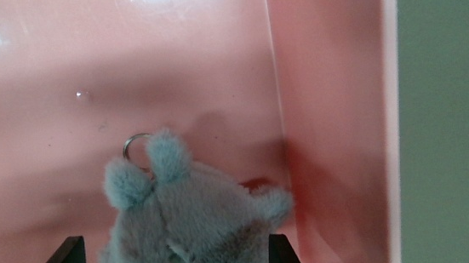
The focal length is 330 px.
**Question:** Hey, is the plush toy at (x=184, y=257) within 0.3 inches of your fingertips right now? Return a boolean.
**Answer:** False

